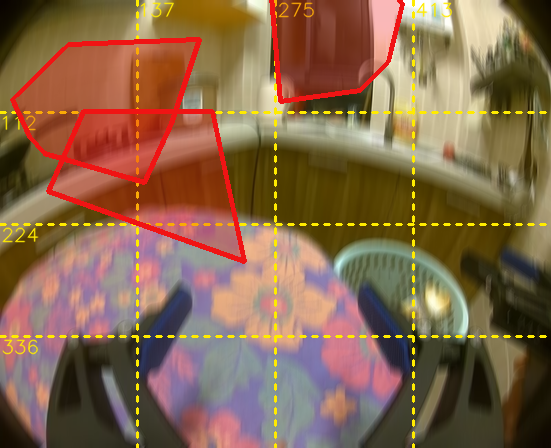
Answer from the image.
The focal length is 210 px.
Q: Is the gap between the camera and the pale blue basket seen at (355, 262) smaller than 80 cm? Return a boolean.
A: True
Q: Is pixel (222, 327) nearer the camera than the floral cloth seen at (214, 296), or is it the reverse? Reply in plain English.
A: Of the two, pixel (222, 327) and the floral cloth seen at (214, 296), the one nearest the camera is pixel (222, 327).
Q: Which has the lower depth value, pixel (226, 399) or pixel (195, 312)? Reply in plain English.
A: Measured from the camera, the closer of pixel (226, 399) and pixel (195, 312) is pixel (226, 399).
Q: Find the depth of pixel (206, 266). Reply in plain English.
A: Measured from the camera, pixel (206, 266) is 25.0 cm away.
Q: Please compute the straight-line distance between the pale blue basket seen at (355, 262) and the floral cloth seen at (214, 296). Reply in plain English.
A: The real-world distance between the pale blue basket seen at (355, 262) and the floral cloth seen at (214, 296) is approximately 27.8 cm.
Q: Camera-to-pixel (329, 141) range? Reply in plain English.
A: The z-distance from the camera to pixel (329, 141) is 64.6 cm.
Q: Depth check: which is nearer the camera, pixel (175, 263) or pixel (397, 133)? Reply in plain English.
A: Measured from the camera, the closer of pixel (175, 263) and pixel (397, 133) is pixel (175, 263).
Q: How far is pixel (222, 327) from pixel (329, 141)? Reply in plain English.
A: Taking depth into account, pixel (222, 327) and pixel (329, 141) are 64.3 cm apart.
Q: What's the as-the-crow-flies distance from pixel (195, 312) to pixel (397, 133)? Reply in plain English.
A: A straight line from pixel (195, 312) to pixel (397, 133) would be 113.4 cm long.
